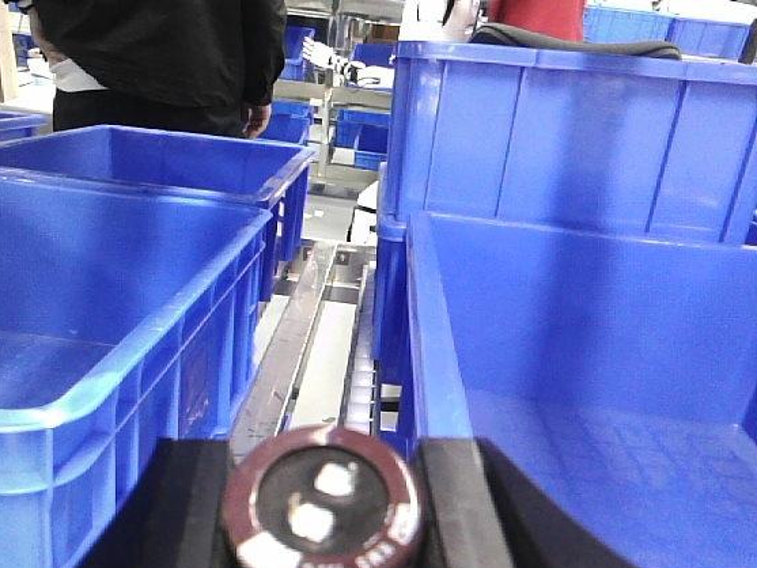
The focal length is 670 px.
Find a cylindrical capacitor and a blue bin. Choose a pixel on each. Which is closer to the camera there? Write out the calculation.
Cylindrical capacitor: pixel (320, 506), depth: about 9.2 cm
Blue bin: pixel (72, 325), depth: about 66.2 cm
Depths: 9.2 < 66.2
Closer: cylindrical capacitor
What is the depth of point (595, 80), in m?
0.548
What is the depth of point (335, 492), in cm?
9.4
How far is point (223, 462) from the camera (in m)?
0.101
